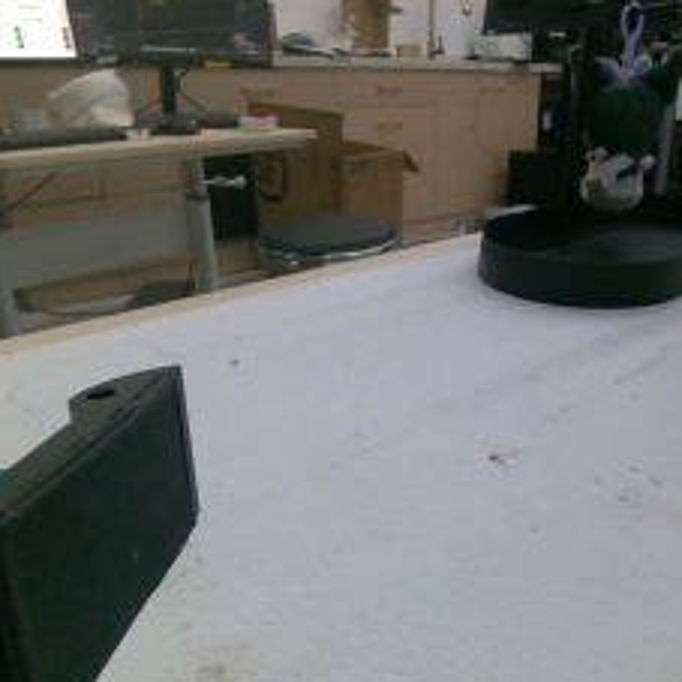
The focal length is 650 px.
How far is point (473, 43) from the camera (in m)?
3.462
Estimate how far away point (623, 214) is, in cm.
64.1
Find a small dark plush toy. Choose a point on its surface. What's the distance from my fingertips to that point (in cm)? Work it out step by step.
Where the fingertips would meet: at (494, 403), depth ≈ 11.4 cm
Small dark plush toy: at (635, 91), depth ≈ 51.2 cm
Forward = object depth − fingertip depth = 51.2 − 11.4 = 39.8 cm
Right of the fingertips ≈ 14.5 cm
Down from the fingertips ≈ -21.9 cm
Straight-line distance = √(forward² + right² + down²) = √(39.8² + 14.5² + (-21.9)²) = 47.7 cm
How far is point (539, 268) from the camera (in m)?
0.417
